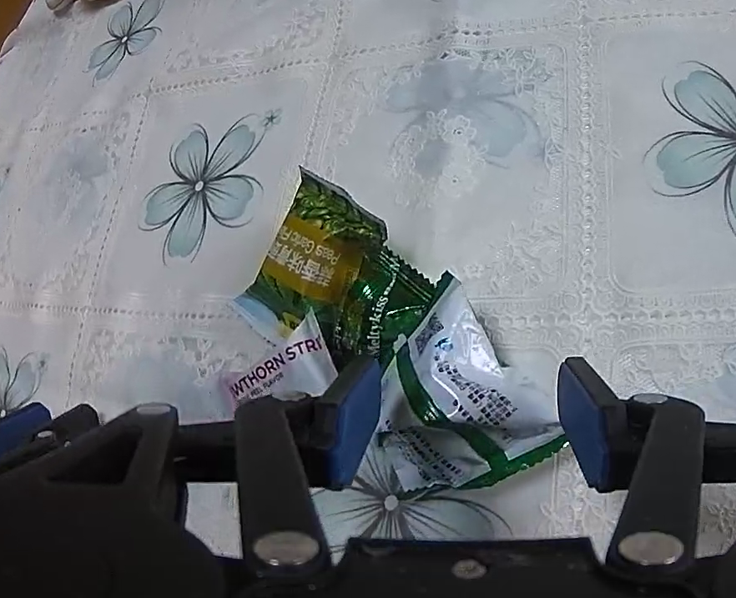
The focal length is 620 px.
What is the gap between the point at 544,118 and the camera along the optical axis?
0.769ft

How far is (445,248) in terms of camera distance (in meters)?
0.234

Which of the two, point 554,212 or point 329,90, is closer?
point 554,212

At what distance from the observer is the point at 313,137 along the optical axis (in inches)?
11.19

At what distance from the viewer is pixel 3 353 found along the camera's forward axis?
341 mm

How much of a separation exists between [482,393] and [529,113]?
124 millimetres

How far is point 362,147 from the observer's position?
270mm

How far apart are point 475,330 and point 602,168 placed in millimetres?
84

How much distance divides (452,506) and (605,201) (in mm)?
122

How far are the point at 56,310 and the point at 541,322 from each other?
26.7 centimetres

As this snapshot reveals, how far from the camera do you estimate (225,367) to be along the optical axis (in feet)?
0.859

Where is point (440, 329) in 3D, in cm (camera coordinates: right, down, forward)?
(2.2, 0.9, 19.1)

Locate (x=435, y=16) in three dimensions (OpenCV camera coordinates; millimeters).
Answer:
(30, -135, 276)

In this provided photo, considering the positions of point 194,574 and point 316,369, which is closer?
point 194,574

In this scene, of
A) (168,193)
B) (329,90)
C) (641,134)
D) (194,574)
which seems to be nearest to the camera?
(194,574)

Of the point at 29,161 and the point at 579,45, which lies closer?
the point at 579,45

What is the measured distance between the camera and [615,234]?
207 millimetres

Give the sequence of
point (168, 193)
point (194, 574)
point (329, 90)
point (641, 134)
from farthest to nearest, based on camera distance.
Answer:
1. point (168, 193)
2. point (329, 90)
3. point (641, 134)
4. point (194, 574)

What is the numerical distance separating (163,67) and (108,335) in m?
0.171

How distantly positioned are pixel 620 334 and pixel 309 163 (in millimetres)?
157

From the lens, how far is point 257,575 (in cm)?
5.8

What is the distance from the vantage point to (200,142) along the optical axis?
0.319 m

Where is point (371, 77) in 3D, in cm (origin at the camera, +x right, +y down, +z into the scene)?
(0.0, -10.4, 28.2)
